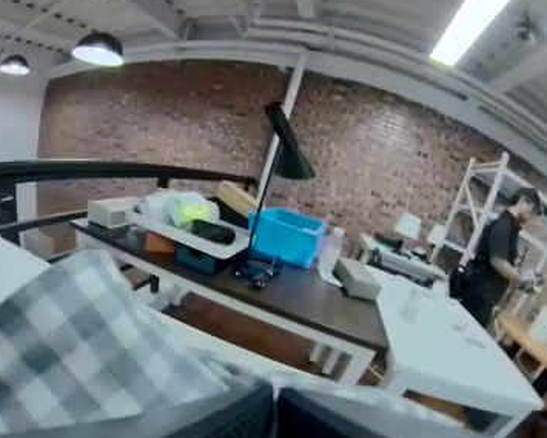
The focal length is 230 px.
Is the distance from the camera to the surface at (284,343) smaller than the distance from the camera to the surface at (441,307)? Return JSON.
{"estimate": false}
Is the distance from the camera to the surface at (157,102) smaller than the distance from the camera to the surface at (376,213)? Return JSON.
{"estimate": false}
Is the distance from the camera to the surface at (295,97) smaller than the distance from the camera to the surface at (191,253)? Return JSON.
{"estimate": false}
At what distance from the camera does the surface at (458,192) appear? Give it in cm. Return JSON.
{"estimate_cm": 231}
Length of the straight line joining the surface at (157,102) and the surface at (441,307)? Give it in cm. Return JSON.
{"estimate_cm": 406}
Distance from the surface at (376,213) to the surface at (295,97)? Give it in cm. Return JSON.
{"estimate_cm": 160}
